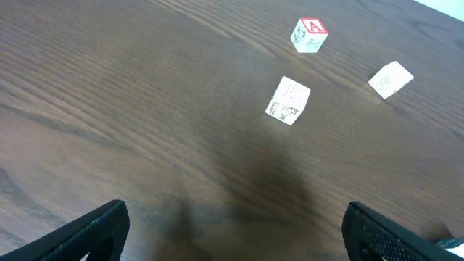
Operator: Viewing this image upside down (turned, not mirrored), which side of the cube at column 392, row 77 is the block at column 287, row 104 on, right or left?
Robot: right
Operator: To put the cube at column 392, row 77 at the image centre by sliding the object itself, should it move left or right?
Robot: left
